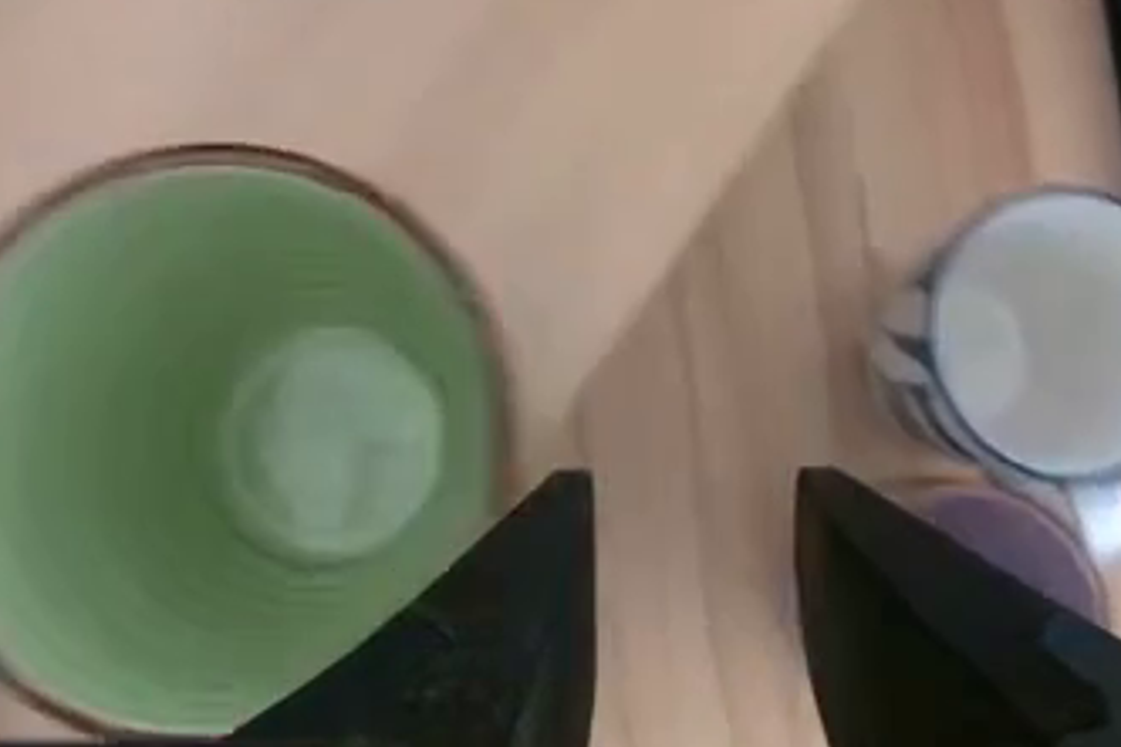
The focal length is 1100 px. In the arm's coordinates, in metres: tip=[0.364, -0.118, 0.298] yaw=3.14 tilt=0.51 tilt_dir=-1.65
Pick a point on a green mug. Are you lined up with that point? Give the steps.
Green mug: at (113, 336)
Where the gripper would land: (616, 494)
Offset right in the image ≈ -0.088 m
Offset up in the image ≈ 0.027 m
Image right, in the arm's axes = (cos(yaw), sin(yaw)) = (cos(3.14), sin(3.14)) = (-1.000, 0.002)
Image up, in the arm's axes = (-sin(yaw), cos(yaw)) = (-0.002, -1.000)
Move = offset right × image right + offset up × image up = -0.088 × (-1.000, 0.002) + 0.027 × (-0.002, -1.000) = (0.088, -0.027) m
Target = tip + move = (0.364, -0.118) + (0.088, -0.027) = (0.452, -0.145) m
Length of the move = √(0.088² + (-0.027)²) = 0.092 m
Lined up (within 0.02 m)? 0.092 ≥ 0.02, so no
